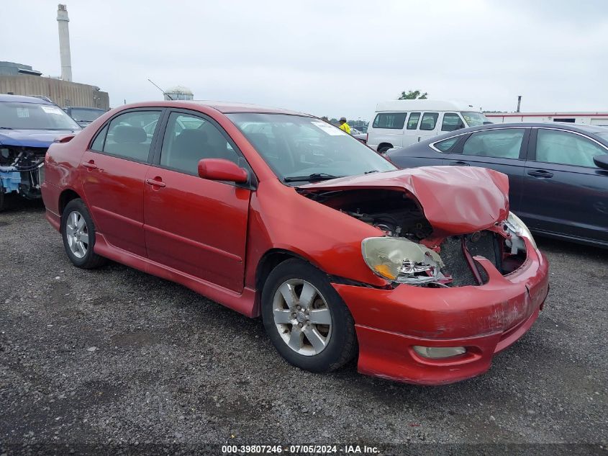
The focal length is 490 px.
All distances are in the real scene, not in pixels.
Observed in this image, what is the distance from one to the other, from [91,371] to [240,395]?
2.98 ft

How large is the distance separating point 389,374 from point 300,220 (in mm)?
936

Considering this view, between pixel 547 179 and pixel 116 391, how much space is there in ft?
15.6

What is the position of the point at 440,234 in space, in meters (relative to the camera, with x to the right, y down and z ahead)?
(0.76, 0.04, 2.71)

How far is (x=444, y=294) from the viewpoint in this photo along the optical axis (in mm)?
2354

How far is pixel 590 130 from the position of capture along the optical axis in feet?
17.5

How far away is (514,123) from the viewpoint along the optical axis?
5758 mm

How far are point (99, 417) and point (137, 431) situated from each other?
24cm

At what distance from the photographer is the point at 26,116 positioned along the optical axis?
776 centimetres

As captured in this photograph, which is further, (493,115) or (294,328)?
(493,115)

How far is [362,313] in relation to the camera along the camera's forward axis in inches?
96.4

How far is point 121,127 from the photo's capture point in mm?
4059

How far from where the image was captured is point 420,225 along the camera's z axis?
2924 mm

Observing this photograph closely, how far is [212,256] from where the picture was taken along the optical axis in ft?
10.4

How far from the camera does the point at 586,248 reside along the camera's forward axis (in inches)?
223

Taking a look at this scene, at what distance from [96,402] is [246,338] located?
1024 millimetres

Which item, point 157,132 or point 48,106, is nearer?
point 157,132

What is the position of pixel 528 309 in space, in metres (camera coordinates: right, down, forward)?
(1.24, 0.45, 2.67)

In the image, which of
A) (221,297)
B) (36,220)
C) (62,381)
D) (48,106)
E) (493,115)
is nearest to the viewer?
(62,381)

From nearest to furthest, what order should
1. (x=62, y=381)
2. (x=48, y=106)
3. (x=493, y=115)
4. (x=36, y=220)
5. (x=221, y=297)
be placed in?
(x=62, y=381), (x=221, y=297), (x=36, y=220), (x=48, y=106), (x=493, y=115)

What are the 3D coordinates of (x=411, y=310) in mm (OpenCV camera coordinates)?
(512, 391, 2314)

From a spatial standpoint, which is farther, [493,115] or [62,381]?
[493,115]

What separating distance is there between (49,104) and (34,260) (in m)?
4.84
